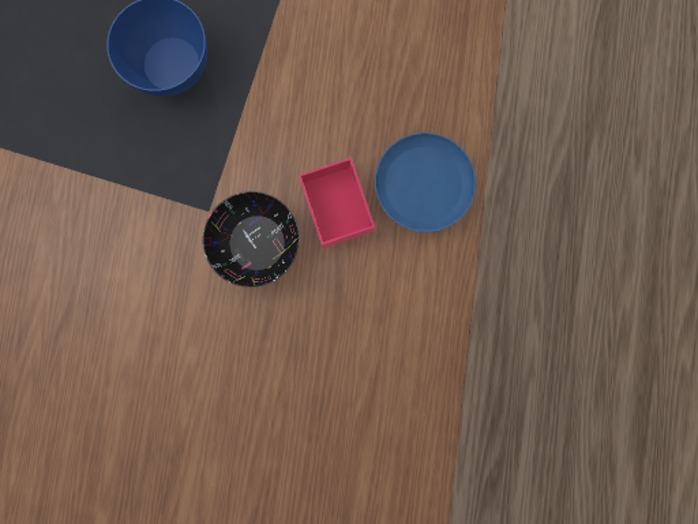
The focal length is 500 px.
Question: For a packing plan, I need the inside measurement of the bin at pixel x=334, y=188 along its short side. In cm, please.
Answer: ~6cm

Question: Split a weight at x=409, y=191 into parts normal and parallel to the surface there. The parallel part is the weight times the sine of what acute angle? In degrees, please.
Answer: ~0°

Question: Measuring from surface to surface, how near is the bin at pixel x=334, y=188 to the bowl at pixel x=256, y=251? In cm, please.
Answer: ~2cm

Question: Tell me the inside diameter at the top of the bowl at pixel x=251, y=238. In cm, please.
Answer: ~11cm

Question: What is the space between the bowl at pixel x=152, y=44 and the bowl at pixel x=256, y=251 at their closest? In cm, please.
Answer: ~14cm

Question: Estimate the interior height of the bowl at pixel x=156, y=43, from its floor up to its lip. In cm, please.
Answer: ~5cm

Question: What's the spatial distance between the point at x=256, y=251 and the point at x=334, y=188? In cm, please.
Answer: ~13cm

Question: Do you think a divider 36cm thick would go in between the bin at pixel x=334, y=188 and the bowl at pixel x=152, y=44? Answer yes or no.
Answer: No

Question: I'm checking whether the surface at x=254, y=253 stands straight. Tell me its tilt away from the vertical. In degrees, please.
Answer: ~90°

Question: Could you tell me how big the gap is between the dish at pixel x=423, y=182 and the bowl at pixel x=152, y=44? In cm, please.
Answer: ~24cm

